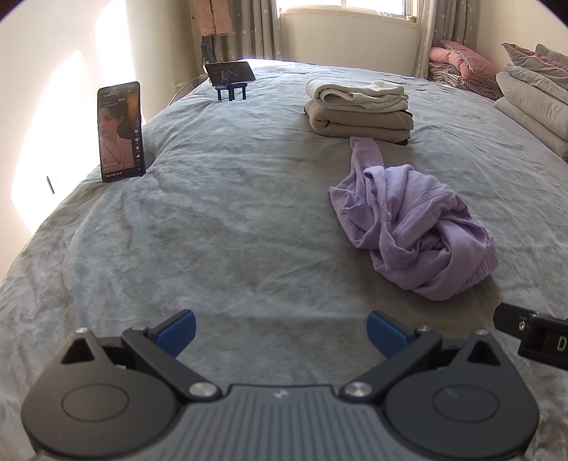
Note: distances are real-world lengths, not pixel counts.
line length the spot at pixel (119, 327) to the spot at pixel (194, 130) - 42cm.
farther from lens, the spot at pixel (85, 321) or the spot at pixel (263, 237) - The spot at pixel (263, 237).
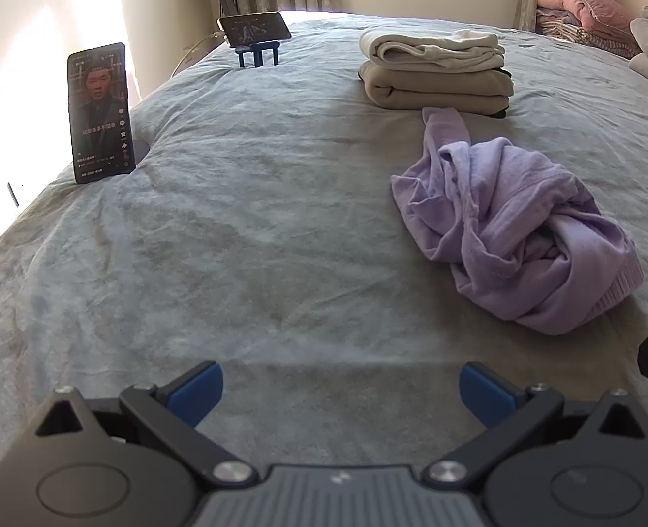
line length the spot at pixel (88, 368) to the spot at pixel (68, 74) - 37cm.
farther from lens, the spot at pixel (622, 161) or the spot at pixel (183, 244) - The spot at pixel (622, 161).
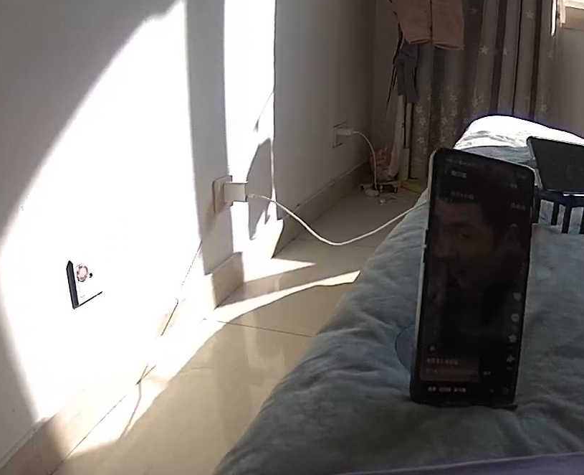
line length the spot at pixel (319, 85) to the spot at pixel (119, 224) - 116cm.
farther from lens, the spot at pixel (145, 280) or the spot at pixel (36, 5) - The spot at pixel (145, 280).
